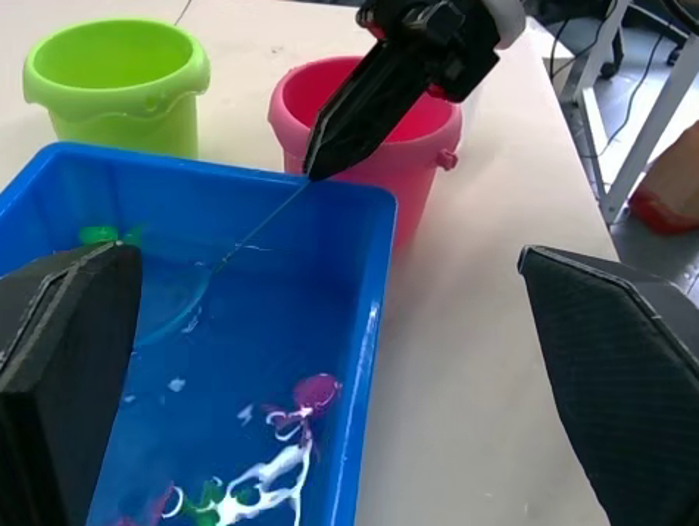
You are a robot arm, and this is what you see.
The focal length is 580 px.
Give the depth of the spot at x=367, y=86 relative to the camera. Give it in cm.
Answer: About 27.1 centimetres from the camera.
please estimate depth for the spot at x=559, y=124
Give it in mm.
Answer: Its depth is about 543 millimetres.
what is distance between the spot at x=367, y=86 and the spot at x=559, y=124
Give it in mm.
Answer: It comes to 330 millimetres.
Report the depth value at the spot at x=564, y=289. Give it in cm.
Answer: About 8.9 centimetres.
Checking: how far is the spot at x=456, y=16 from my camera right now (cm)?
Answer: Close to 24.6 centimetres.
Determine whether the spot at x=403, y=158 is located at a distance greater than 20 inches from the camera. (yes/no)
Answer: No.
